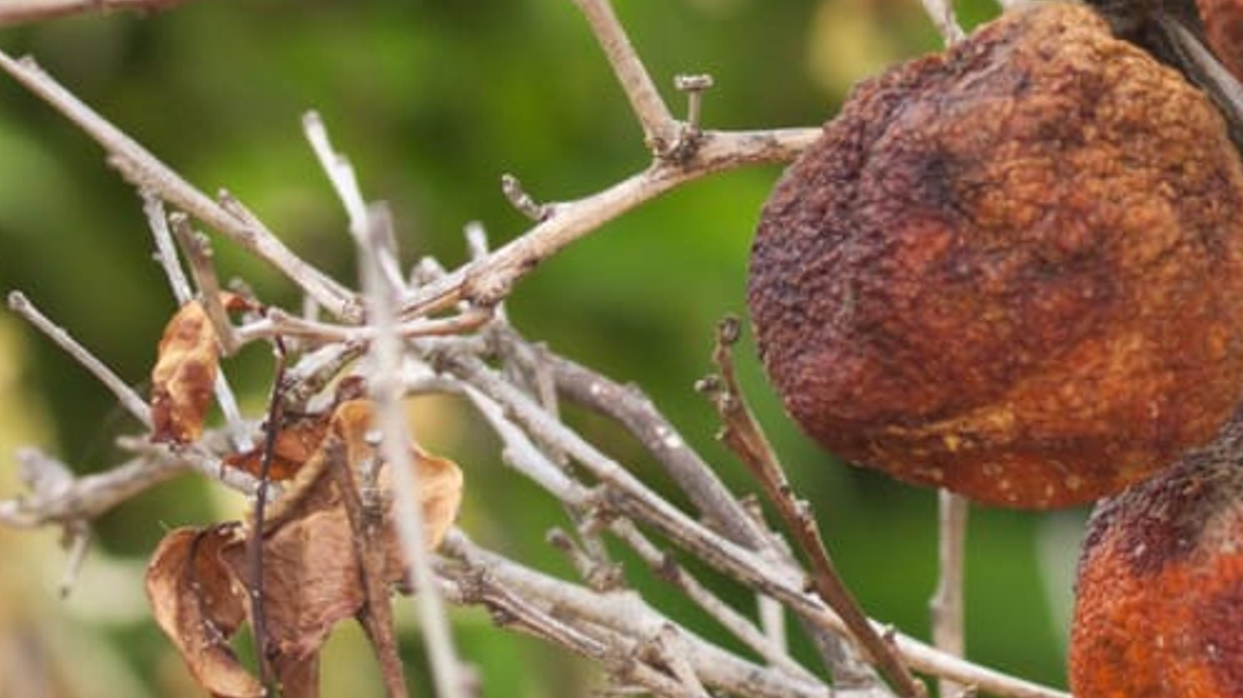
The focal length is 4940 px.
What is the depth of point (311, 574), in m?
0.585
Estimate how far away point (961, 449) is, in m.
0.548
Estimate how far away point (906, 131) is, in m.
0.543
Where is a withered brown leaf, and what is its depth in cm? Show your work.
Location: (291, 566)
Edges: (201, 686), (373, 414)
Size in pixels = √((373 - 201)² + (686 - 414)²) = 322 px
Actual size ≈ 3.8 cm
Distance from the camera = focal length × actual size / size in pixels = 4940 × 3.8 / 322 = 58.3 cm
